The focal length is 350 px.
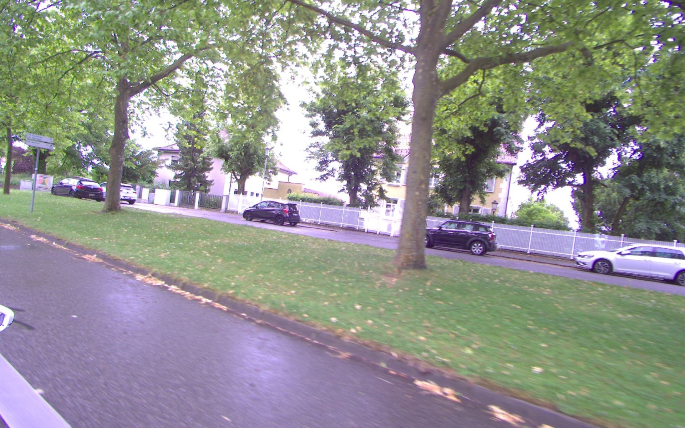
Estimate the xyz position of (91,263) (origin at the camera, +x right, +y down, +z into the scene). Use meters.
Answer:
(-5.45, 0.83, 7.59)

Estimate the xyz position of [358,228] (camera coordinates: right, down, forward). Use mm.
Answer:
(1033, 328, 25575)

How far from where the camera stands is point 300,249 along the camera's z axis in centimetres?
1073

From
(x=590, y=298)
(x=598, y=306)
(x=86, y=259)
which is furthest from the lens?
(x=86, y=259)

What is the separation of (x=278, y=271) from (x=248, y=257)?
5.14ft

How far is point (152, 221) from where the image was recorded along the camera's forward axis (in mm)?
13923

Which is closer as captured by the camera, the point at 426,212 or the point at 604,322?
the point at 604,322

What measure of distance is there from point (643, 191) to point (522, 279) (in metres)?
15.6

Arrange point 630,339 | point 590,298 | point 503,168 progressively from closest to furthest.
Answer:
1. point 630,339
2. point 590,298
3. point 503,168

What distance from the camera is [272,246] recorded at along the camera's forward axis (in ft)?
35.0

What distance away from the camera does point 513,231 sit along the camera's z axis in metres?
21.2

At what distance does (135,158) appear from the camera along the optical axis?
39.5m

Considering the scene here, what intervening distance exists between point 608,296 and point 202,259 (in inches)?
363

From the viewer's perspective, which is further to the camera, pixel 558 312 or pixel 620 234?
pixel 620 234

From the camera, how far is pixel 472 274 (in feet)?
28.9

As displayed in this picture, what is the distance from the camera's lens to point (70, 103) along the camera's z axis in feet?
61.2

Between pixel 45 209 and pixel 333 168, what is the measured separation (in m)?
17.9

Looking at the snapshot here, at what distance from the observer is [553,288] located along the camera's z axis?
8088 mm

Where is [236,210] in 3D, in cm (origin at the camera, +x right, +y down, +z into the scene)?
(-951, -112, 3101)

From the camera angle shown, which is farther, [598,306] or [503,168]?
[503,168]

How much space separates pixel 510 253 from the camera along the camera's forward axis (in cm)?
2020

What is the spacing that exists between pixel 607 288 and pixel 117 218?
16.7 meters

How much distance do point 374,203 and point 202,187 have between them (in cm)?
2017
